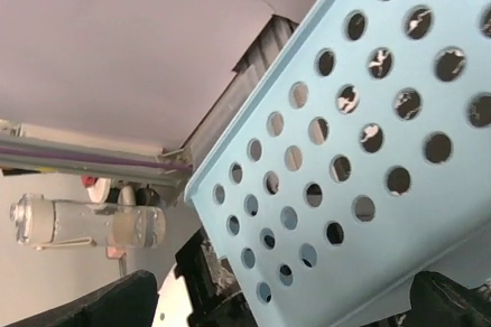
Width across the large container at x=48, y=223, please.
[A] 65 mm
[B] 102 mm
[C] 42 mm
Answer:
[A] 65 mm
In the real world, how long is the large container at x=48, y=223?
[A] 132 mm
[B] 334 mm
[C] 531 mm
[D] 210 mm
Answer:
[D] 210 mm
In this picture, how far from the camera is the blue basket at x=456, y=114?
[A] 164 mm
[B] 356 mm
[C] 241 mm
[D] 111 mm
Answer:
[D] 111 mm
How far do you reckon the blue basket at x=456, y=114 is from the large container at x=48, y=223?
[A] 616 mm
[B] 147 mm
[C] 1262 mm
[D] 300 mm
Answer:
[A] 616 mm
